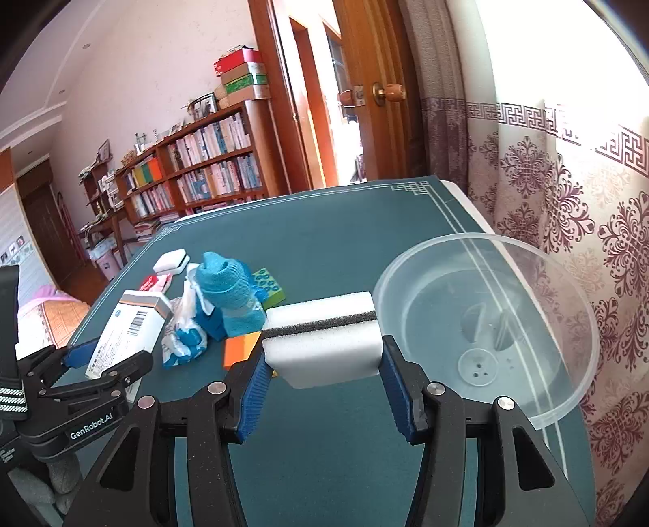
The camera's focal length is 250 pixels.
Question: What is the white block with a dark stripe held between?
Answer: The gripper's two jaws

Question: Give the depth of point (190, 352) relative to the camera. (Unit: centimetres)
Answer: The distance between the lens and point (190, 352) is 21.5 cm.

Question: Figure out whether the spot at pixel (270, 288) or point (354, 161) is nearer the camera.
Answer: Between point (354, 161) and the spot at pixel (270, 288), the one closer to the camera is the spot at pixel (270, 288).

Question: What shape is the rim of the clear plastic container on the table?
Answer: Round

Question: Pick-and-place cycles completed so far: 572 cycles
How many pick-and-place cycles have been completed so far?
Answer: So far, 572 cycles have been completed.

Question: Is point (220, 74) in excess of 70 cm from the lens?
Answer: yes

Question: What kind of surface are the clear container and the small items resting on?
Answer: They are on a dark green tabletop with pale line trim.

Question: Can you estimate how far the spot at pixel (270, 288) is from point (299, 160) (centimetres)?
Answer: Straight-line distance, point (299, 160) to the spot at pixel (270, 288): 127.5 cm.

